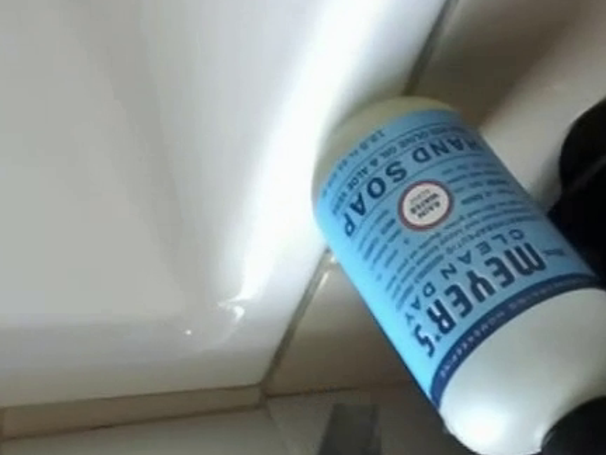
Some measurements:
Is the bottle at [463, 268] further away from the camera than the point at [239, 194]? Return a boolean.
False
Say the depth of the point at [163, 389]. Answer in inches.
17.1 in
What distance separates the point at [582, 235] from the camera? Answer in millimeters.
414 mm
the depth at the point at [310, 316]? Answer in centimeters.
43.8 cm
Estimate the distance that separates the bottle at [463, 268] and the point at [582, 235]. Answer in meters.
0.125 m
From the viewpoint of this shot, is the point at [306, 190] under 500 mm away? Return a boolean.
True
